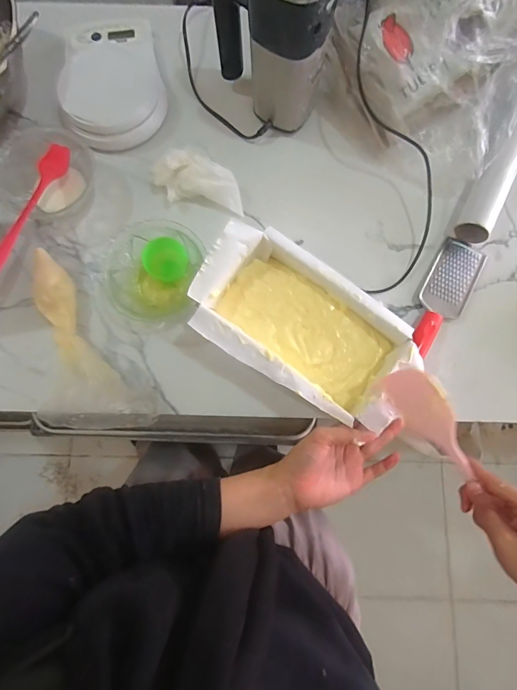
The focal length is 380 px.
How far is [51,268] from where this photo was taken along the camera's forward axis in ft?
1.49

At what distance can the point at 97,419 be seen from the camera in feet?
1.44

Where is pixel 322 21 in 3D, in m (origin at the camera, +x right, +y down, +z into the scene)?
(0.065, -0.326, 0.385)

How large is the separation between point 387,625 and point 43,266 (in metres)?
1.40

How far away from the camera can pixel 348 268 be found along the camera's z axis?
19.49 inches

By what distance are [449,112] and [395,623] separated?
4.533 ft

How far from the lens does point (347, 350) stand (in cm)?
42.7

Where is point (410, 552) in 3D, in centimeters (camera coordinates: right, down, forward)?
(48.4, 66.0, 121.4)

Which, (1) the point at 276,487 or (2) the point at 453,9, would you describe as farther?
(2) the point at 453,9

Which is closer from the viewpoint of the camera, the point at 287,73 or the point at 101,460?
the point at 287,73

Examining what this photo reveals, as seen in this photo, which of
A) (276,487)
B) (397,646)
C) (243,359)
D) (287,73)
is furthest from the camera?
(397,646)

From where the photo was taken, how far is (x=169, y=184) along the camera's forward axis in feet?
1.59

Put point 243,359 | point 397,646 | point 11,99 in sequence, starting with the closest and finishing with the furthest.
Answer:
point 243,359 < point 11,99 < point 397,646

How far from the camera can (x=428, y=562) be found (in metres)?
1.18

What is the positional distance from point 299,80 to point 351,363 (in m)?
0.34

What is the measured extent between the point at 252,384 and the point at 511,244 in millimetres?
385

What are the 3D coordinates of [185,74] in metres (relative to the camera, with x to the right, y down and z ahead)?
(-0.101, -0.377, 0.532)

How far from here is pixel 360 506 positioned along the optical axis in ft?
4.30

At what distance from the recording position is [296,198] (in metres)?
0.52

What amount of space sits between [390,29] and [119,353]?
0.51 m

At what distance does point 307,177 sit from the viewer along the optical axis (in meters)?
0.52

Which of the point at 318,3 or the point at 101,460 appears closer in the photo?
the point at 318,3

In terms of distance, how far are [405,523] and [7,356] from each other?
1.23 m
